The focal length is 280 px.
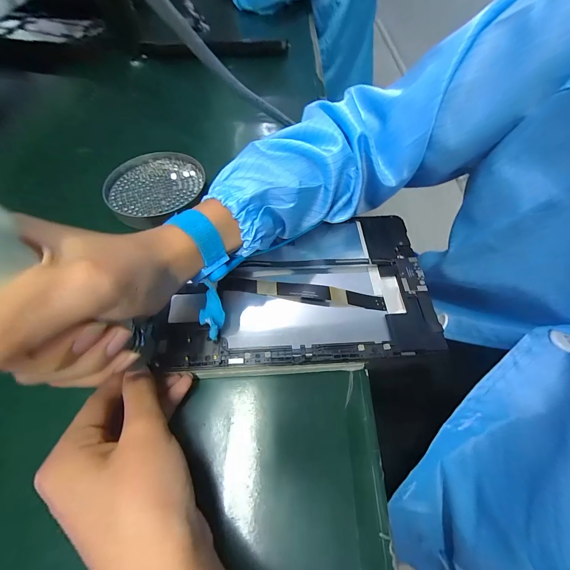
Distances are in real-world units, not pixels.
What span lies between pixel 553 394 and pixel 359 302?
13.9 centimetres

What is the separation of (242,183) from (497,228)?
0.638ft

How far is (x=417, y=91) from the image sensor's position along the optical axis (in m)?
0.215

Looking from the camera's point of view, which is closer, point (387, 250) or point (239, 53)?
point (387, 250)

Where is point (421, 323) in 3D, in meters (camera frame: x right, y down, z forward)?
(0.112, 0.032, 0.233)

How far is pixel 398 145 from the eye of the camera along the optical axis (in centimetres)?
23.8

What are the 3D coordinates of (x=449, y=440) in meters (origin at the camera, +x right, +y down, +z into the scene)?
(0.142, 0.134, 0.244)

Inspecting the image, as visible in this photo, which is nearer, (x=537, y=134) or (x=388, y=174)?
(x=537, y=134)

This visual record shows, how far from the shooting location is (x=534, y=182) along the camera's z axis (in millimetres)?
190

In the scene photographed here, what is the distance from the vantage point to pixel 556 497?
0.570 ft

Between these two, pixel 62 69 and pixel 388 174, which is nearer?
pixel 388 174

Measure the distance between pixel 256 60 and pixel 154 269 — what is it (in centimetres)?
59.8

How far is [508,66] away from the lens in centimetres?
18.1

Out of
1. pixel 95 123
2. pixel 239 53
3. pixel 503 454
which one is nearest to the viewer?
pixel 503 454

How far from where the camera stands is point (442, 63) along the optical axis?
204mm

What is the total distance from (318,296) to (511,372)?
0.487 feet

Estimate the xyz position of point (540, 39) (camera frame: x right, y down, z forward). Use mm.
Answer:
(151, -145, 167)

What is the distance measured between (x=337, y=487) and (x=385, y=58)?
1.419 meters

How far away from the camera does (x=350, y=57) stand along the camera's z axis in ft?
3.134

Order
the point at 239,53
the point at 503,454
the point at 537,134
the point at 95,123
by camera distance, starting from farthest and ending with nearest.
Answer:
1. the point at 95,123
2. the point at 239,53
3. the point at 503,454
4. the point at 537,134

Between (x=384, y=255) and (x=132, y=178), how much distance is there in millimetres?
310

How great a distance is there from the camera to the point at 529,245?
0.193 m

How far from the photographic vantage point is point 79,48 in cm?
55.9
